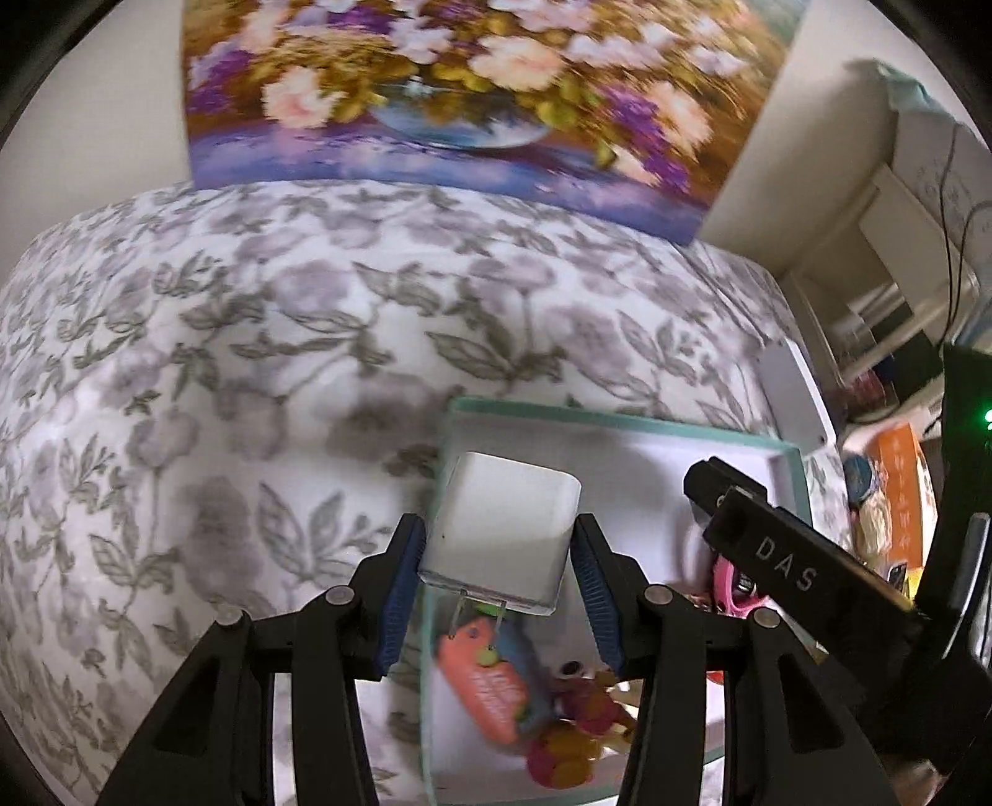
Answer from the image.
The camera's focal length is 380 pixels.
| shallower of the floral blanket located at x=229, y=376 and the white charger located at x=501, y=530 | the white charger |
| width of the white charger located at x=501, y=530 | 4 centimetres |
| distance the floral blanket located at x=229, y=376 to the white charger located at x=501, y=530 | 21 centimetres |
